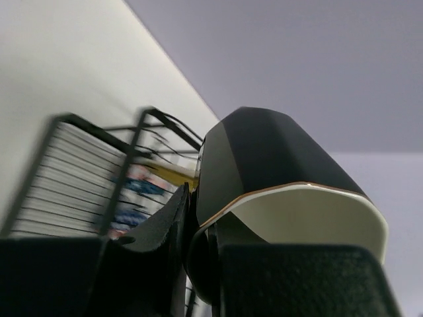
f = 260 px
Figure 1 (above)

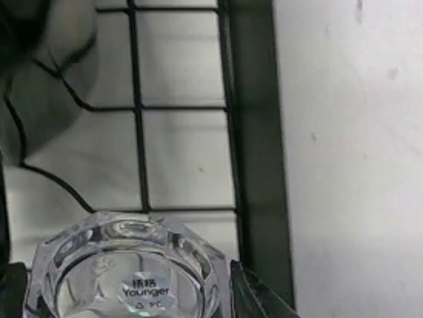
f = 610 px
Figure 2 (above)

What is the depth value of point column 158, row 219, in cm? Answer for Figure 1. 9.4 cm.
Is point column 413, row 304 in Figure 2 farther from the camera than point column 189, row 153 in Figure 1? No.
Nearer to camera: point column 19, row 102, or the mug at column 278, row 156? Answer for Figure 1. The mug at column 278, row 156.
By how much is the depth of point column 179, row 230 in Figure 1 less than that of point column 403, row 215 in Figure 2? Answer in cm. 16.7 cm.
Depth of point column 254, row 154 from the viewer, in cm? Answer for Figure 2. 22.5 cm.
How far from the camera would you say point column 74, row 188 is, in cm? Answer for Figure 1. 49.4 cm.
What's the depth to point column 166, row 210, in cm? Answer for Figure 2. 22.9 cm.
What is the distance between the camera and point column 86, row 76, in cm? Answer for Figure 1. 51.5 cm.
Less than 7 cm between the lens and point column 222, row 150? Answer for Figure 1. No.
